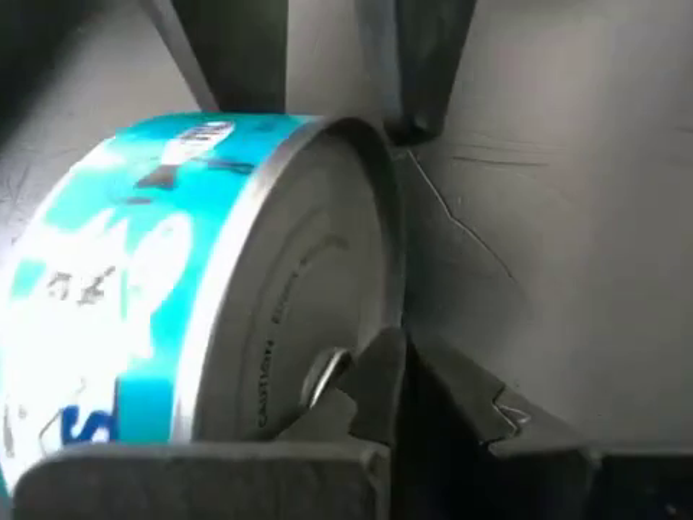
Q: I need to know which is nearer the camera, the point at column 620, row 107 or the point at column 640, row 376.
A: point at column 640, row 376
Q: From the camera, how far is the point at column 419, row 52? Report lengths in cm. Number only.
A: 8.3
Q: Let me know the depth of the point at column 594, row 265. Report lengths in cm. Number only.
A: 12.7
Q: Depth comparison between the point at column 669, row 418 and the point at column 490, row 84: which is farther?
A: point at column 490, row 84
Q: I want to know how far the point at column 529, row 314 is from the camera. Report lengths in cm. Number only.
A: 12.5
Q: Let me check the distance from the point at column 640, row 376 to the point at column 529, row 314. Report lengths in cm. Number only.
A: 3.0
Q: Please determine how far apart the point at column 490, row 84 and the point at column 594, row 265 are. Report lengths in cm. Number only.
A: 7.5
